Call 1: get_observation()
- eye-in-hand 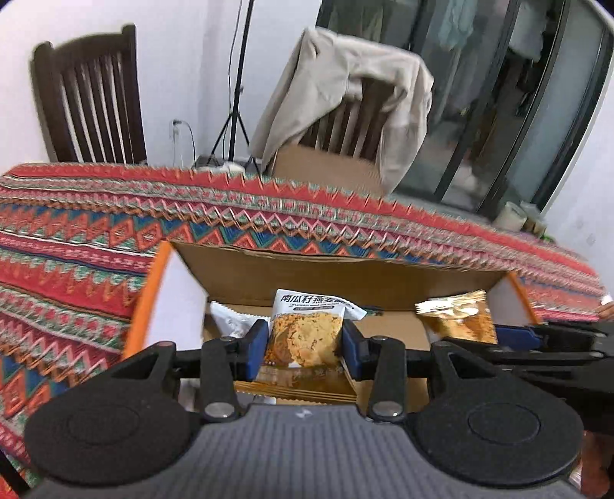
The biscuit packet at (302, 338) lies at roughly 13.0cm from the camera.
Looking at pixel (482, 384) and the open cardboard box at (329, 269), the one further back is the open cardboard box at (329, 269).
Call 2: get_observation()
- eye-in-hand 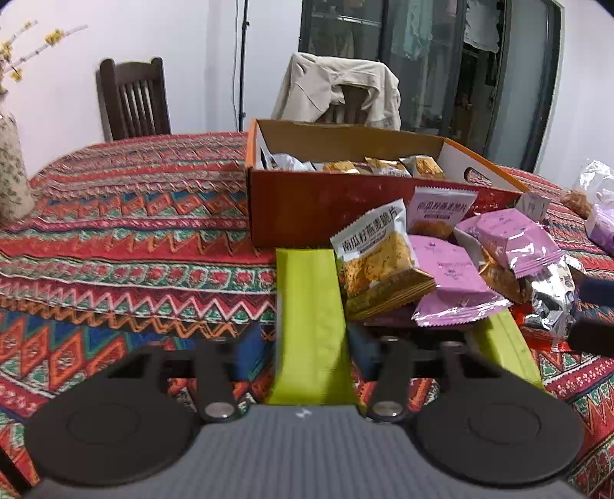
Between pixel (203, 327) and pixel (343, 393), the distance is 9.8cm.
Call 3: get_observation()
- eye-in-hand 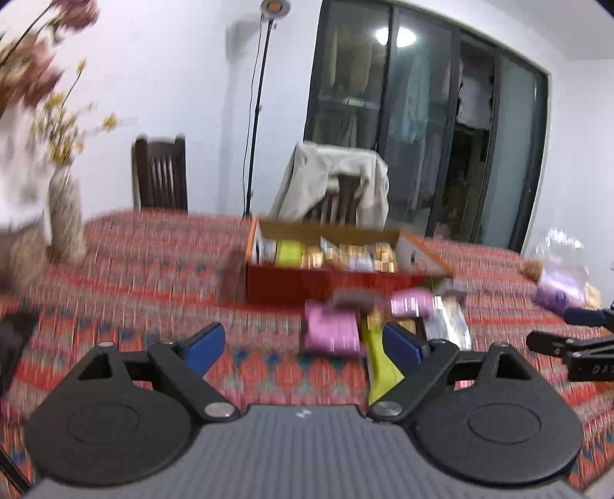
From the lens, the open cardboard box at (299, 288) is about 38.5cm away.
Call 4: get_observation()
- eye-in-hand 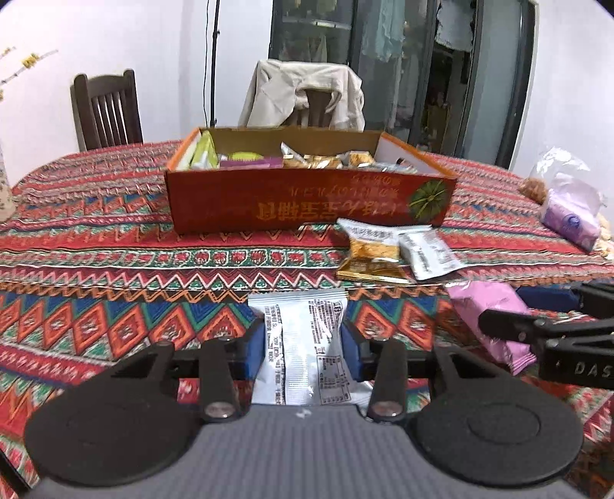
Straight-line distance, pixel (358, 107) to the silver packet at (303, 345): 126.4cm.
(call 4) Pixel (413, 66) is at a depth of 205.3cm.
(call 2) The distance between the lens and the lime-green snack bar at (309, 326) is 14.0cm.
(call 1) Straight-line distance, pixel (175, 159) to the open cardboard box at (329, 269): 133.8cm.
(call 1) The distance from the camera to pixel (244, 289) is 22.4cm.
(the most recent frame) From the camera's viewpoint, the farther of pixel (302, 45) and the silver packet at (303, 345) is pixel (302, 45).
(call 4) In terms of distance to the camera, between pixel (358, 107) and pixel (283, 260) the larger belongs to pixel (358, 107).
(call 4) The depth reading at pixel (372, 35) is 185.7cm.
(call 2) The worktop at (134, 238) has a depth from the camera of 23.8cm.
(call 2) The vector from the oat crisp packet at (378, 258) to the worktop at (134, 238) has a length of 21.8cm.
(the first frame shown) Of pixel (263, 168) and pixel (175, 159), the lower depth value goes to pixel (263, 168).
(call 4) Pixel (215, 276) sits 22.8cm from the camera.
